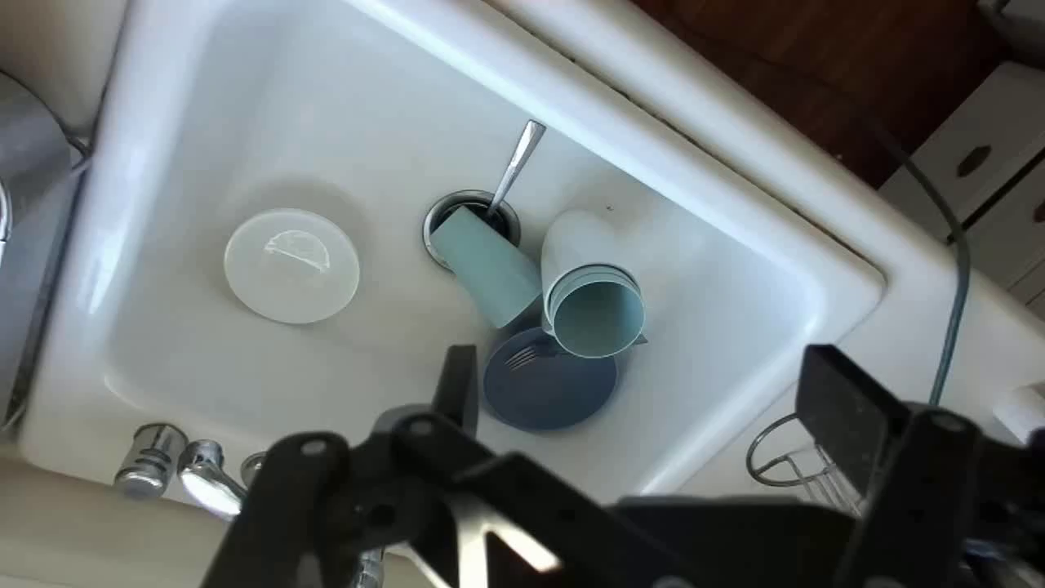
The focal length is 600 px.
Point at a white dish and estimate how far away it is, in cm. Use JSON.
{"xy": [293, 265], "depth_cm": 67.0}
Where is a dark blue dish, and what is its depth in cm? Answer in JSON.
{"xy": [551, 389], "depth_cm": 80.8}
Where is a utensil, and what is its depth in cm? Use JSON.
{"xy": [519, 158], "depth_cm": 64.7}
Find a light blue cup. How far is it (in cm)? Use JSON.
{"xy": [487, 265], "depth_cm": 65.7}
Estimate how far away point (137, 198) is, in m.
0.434
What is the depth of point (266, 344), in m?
0.666
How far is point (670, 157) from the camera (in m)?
0.454
